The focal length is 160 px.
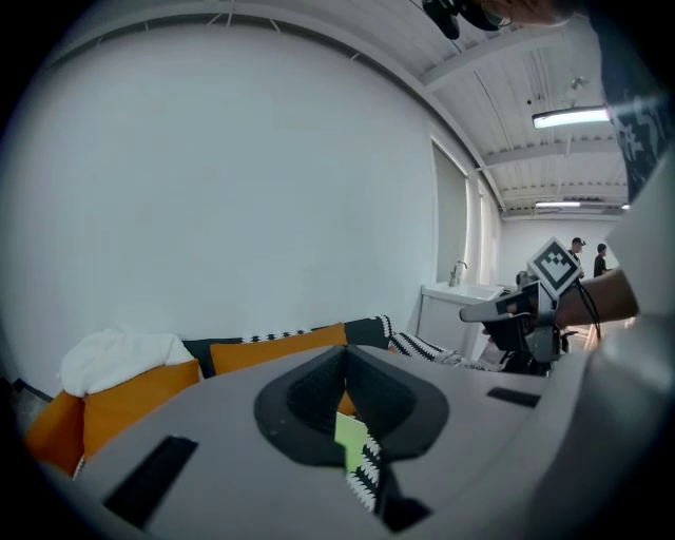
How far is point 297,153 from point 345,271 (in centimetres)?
63.3

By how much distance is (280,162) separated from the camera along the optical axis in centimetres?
61.5

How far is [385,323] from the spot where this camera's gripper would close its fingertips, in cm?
88.9

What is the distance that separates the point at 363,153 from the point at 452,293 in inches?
43.85

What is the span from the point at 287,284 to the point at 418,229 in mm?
1011

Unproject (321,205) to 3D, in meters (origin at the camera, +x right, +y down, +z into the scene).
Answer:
(-0.084, -0.310, 0.729)

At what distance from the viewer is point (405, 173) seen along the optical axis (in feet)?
3.366

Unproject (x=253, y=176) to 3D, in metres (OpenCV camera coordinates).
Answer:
(-0.358, -0.392, 0.568)

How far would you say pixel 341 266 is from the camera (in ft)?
2.648

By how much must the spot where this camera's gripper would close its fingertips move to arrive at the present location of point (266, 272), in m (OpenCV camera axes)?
(-0.310, -0.041, 0.520)

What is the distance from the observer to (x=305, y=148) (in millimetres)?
661

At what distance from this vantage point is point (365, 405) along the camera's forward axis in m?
0.076

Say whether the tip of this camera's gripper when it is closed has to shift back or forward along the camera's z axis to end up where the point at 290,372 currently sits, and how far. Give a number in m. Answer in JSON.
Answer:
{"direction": "back", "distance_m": 0.043}

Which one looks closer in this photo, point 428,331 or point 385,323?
point 385,323

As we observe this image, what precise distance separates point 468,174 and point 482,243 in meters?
1.254

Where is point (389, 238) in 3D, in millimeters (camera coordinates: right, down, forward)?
(321, -194, 968)

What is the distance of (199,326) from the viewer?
0.498 metres

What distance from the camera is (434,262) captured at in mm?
1270

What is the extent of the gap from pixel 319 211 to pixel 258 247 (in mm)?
320

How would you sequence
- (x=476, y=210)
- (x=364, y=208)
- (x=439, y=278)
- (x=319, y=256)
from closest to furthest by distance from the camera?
1. (x=319, y=256)
2. (x=364, y=208)
3. (x=439, y=278)
4. (x=476, y=210)

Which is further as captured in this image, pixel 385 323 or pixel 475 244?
pixel 475 244

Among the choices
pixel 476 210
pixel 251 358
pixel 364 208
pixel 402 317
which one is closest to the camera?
pixel 251 358

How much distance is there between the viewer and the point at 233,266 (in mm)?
563

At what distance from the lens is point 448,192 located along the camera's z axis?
174.2 centimetres

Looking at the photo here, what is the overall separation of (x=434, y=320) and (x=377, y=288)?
60.1 centimetres

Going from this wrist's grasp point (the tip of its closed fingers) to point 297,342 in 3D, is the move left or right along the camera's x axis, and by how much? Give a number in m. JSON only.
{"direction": "left", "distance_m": 0.164}

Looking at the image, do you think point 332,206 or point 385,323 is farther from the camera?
point 385,323
